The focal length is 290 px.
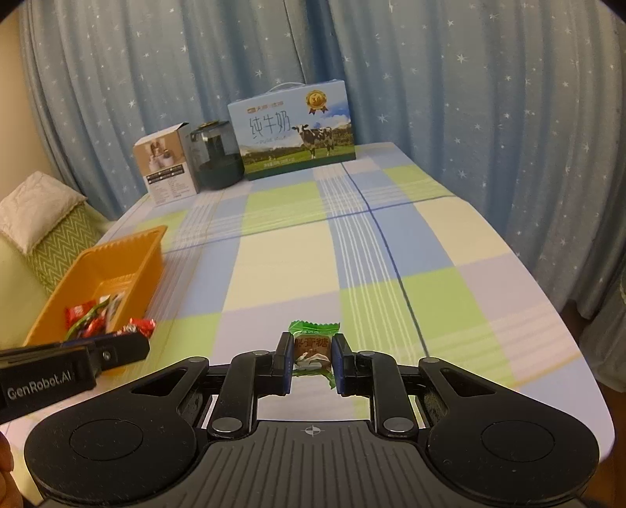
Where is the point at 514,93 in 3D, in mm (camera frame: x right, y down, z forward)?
(624, -544, 615)

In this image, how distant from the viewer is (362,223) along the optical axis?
0.45m

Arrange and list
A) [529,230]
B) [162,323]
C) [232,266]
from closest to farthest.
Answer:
1. [162,323]
2. [232,266]
3. [529,230]

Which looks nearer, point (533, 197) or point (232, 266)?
point (232, 266)

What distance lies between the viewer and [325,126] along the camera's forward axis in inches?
24.77

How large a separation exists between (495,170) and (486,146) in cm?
10.6

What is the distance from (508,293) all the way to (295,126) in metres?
0.56

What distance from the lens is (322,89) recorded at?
1.888ft

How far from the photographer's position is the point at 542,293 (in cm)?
26.8

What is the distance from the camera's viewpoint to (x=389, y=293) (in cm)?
32.7

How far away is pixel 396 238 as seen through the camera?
40.5cm

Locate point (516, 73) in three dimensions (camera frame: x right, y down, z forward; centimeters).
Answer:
(62.0, -60.0, 56.9)

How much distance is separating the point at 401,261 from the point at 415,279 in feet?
0.13

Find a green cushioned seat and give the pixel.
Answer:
(54, 233)

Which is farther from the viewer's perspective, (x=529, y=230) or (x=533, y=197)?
(x=529, y=230)

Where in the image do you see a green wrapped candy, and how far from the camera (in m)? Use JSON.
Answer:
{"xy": [313, 346], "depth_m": 0.135}

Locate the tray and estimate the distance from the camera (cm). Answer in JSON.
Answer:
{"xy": [117, 265], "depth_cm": 44.8}

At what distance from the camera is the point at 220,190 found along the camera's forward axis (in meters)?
0.69

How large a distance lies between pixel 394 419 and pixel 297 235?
411 millimetres

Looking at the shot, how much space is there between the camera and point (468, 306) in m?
0.29
